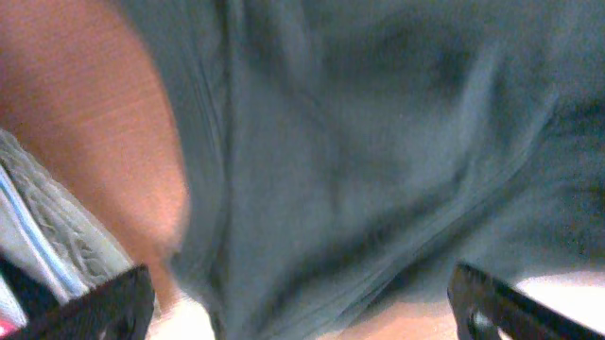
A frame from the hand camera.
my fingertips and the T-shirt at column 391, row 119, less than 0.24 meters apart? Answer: Yes
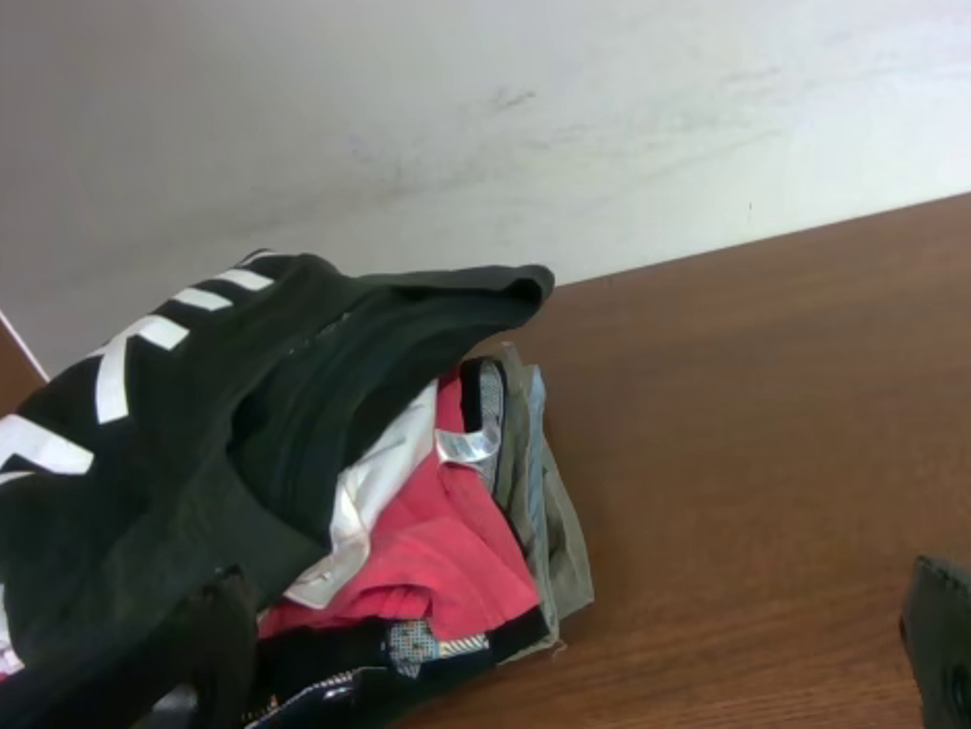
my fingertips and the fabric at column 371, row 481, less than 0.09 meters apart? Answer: No
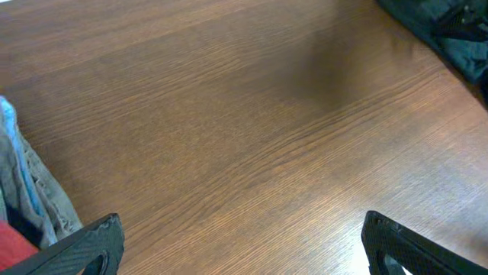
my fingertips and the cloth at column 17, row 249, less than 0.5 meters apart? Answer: Yes
